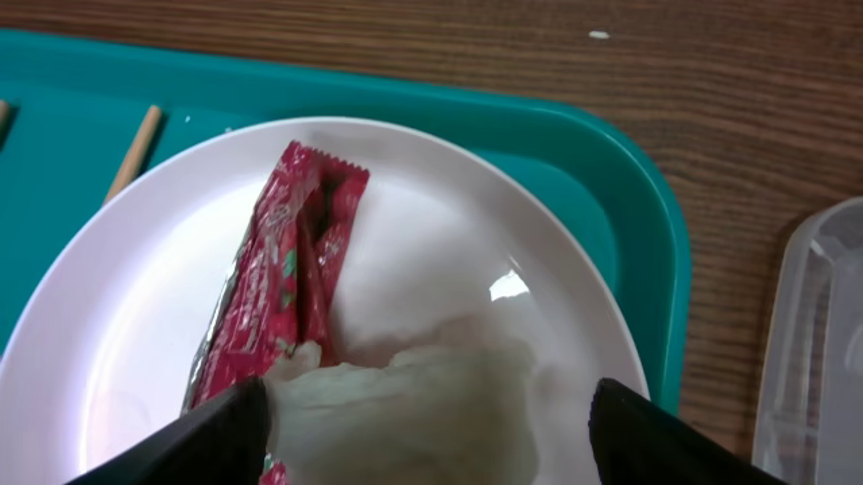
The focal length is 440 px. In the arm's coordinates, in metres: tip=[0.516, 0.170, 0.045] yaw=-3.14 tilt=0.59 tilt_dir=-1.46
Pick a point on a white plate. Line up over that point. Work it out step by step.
White plate: pixel (465, 262)
Where the gripper would land: (433, 383)
Gap right in the image ≈ 0.009 m
Gap up in the image ≈ 0.035 m
Image right, in the arm's axes = (cos(yaw), sin(yaw)) = (cos(-3.14), sin(-3.14)) = (-1.000, -0.002)
Image up, in the arm's axes = (-sin(yaw), cos(yaw)) = (0.002, -1.000)
Move = gap right × image right + gap up × image up = 0.009 × (-1.000, -0.002) + 0.035 × (0.002, -1.000) = (-0.009, -0.035) m
New position = tip + move = (0.516, 0.170) + (-0.009, -0.035) = (0.507, 0.135) m
Length of the move = √((-0.009)² + (-0.035)²) = 0.036 m
Already lined up (within 0.02 m)? 0.036 ≥ 0.02, so no
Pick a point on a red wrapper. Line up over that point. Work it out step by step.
Red wrapper: pixel (294, 247)
Where the gripper would land: (433, 383)
Gap right in the image ≈ -0.040 m
Gap up in the image ≈ 0.037 m
Image right, in the arm's axes = (cos(yaw), sin(yaw)) = (cos(-3.14), sin(-3.14)) = (-1.000, -0.002)
Image up, in the arm's axes = (-sin(yaw), cos(yaw)) = (0.002, -1.000)
Move = gap right × image right + gap up × image up = -0.040 × (-1.000, -0.002) + 0.037 × (0.002, -1.000) = (0.040, -0.037) m
New position = tip + move = (0.516, 0.170) + (0.040, -0.037) = (0.556, 0.133) m
Length of the move = √(0.040² + (-0.037)²) = 0.054 m
Already lined up (within 0.02 m)? 0.054 ≥ 0.02, so no
